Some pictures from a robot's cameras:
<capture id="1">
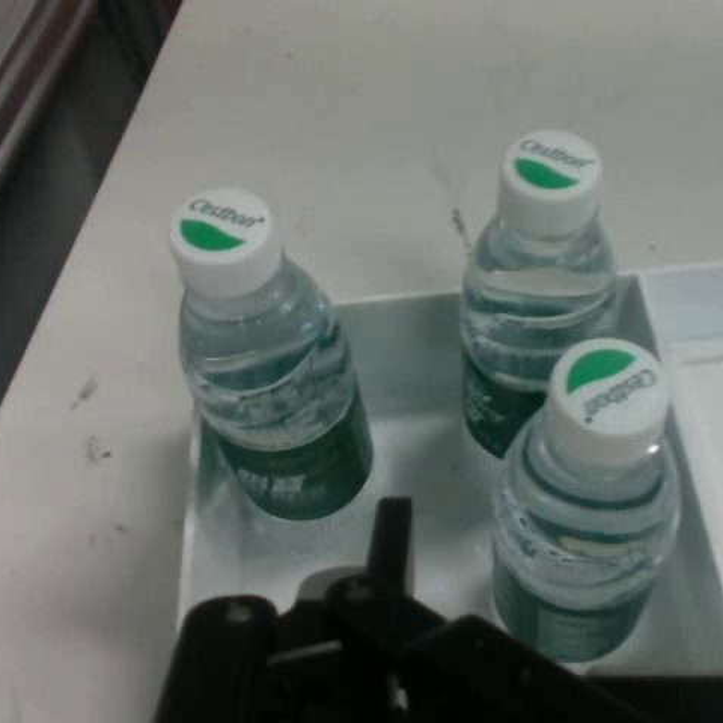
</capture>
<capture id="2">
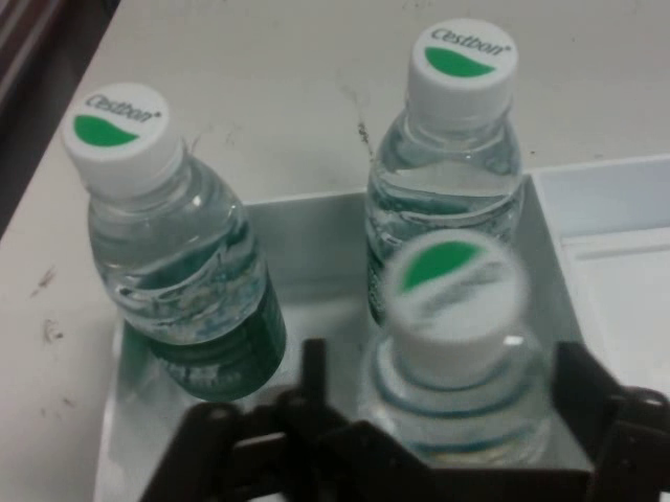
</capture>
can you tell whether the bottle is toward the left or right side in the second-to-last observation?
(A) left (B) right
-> (B)
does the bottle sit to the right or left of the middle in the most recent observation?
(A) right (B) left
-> (B)
